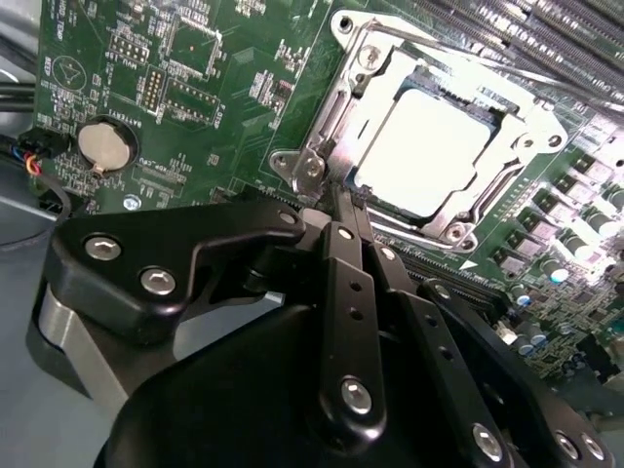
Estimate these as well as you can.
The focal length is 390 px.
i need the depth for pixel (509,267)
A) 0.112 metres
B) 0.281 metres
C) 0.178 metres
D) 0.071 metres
C) 0.178 metres
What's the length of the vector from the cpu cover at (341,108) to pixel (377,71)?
0.018 metres
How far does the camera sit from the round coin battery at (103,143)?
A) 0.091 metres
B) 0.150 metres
B) 0.150 metres
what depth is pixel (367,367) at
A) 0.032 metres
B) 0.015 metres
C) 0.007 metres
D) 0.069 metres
D) 0.069 metres
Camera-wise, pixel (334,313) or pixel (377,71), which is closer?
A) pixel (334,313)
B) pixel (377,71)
A) pixel (334,313)
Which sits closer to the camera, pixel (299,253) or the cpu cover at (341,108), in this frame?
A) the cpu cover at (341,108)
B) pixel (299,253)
B) pixel (299,253)
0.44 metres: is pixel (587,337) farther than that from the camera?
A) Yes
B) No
B) No
